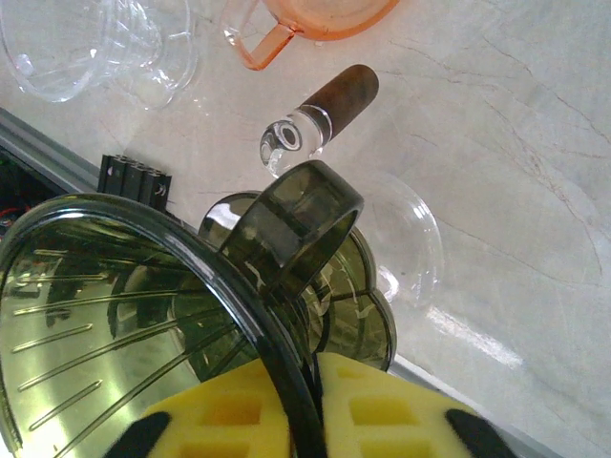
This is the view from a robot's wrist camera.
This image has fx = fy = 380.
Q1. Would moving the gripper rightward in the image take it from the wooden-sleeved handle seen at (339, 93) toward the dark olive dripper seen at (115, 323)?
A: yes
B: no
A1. B

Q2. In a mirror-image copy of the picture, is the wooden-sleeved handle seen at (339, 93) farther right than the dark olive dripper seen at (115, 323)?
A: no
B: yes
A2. A

